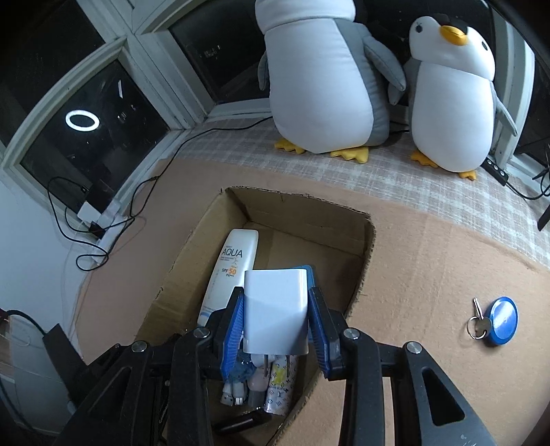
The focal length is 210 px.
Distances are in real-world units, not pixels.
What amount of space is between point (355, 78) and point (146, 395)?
30.2 centimetres

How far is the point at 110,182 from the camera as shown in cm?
42.7

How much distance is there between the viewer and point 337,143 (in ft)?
0.847

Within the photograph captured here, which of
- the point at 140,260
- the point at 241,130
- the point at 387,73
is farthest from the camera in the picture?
the point at 241,130

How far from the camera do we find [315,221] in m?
0.201

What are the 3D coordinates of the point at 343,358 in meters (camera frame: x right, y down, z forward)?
(0.024, 0.043, 0.065)

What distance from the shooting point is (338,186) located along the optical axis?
25.7 centimetres

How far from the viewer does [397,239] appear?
0.199 m

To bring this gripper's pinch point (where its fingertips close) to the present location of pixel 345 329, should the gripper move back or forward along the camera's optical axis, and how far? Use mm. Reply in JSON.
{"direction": "back", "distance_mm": 53}

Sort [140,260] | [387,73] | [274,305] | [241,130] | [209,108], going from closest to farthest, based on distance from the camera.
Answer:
[274,305]
[387,73]
[140,260]
[241,130]
[209,108]

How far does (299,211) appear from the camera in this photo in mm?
202

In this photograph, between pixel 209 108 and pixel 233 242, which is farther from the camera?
pixel 209 108

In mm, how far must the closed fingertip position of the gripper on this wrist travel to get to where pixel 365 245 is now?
102

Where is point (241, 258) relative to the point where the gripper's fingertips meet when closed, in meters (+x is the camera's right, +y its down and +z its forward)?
(-0.036, -0.016, 0.084)

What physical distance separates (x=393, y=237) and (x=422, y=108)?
16.2 centimetres

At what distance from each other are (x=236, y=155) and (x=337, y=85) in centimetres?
23.2

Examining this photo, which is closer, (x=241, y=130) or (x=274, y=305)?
(x=274, y=305)

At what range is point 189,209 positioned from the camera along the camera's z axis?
1.099 ft

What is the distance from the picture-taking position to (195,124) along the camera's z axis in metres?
0.523

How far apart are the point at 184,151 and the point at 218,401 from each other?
0.514 metres

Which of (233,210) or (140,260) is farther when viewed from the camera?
(140,260)

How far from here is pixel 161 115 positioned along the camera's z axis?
18.54 inches

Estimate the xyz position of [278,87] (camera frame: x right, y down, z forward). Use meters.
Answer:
(0.004, -0.201, 0.231)

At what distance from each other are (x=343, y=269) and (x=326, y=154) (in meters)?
0.182

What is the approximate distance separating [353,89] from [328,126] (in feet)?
0.199

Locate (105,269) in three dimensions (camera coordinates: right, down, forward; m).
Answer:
(-0.385, 0.068, 0.361)

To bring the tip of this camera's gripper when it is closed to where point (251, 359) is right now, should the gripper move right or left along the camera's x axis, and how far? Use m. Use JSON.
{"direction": "left", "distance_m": 0.022}
